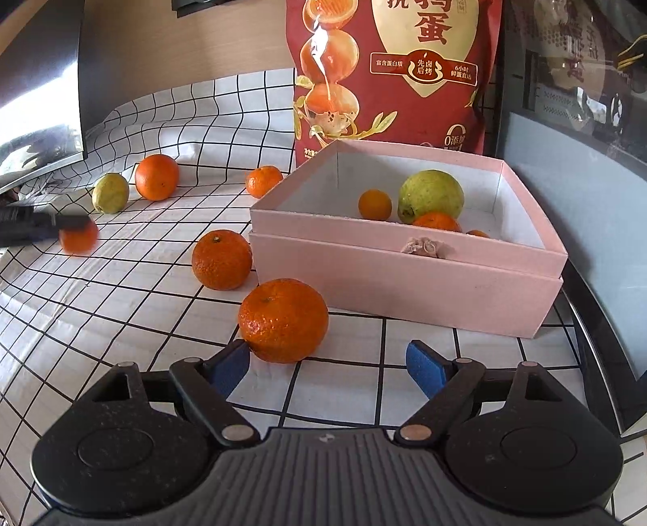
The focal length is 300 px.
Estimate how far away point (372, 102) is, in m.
0.30
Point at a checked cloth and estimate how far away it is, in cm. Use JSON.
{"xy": [101, 308], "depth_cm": 20.9}
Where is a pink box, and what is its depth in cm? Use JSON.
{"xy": [404, 279], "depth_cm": 17.2}
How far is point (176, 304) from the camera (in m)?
0.21
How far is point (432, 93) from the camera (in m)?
0.27
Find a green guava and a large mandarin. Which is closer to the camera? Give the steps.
Green guava: pixel (431, 194), depth ≈ 24.4 cm
Large mandarin: pixel (283, 320), depth ≈ 14.2 cm
Compare the depths: 14.2 < 24.4
Answer: large mandarin
